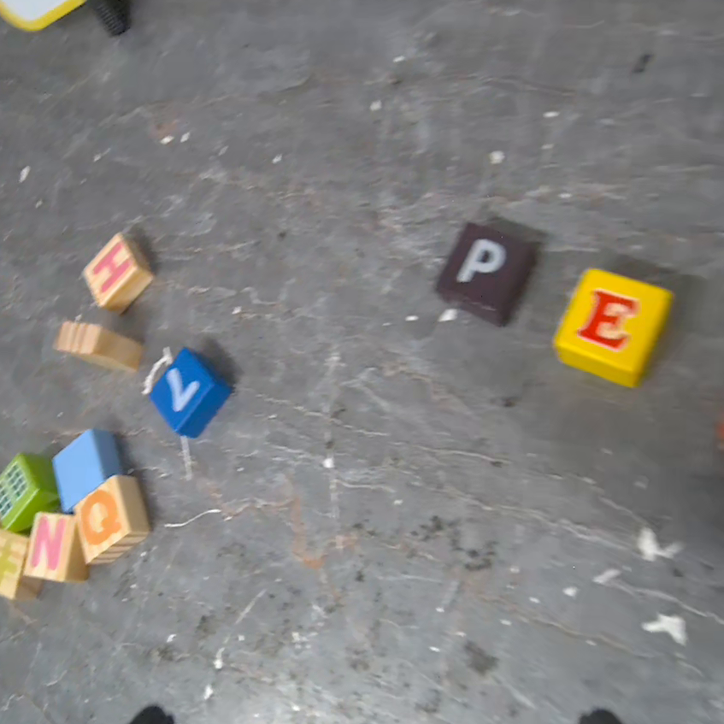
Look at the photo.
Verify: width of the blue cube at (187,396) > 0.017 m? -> Yes.
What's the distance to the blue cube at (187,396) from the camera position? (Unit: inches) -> 10.7 in.
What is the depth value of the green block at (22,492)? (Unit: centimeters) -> 29.6 cm.
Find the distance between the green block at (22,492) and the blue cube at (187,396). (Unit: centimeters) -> 10.7 cm.
